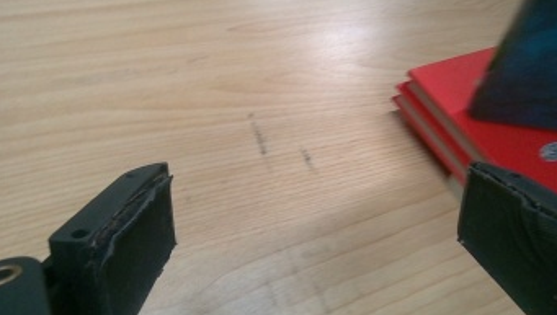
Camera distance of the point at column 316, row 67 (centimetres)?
23.2

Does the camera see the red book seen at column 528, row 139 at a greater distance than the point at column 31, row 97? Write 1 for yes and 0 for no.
0

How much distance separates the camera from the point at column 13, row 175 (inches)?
6.5

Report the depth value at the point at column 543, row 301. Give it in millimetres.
71

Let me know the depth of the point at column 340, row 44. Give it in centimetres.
25.0

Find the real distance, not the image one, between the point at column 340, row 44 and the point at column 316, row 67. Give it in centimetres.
3.3

